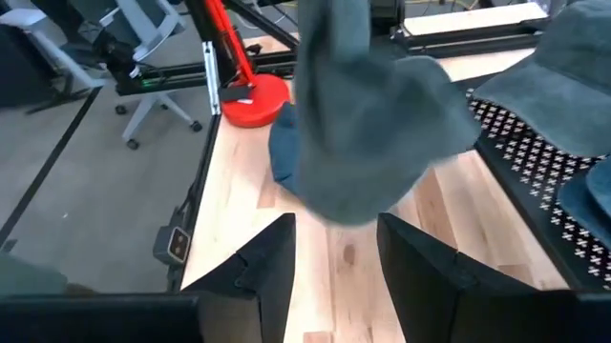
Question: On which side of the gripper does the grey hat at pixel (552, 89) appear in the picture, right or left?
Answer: right

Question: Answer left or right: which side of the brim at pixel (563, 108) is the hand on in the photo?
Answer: left

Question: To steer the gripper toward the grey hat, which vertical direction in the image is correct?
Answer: up

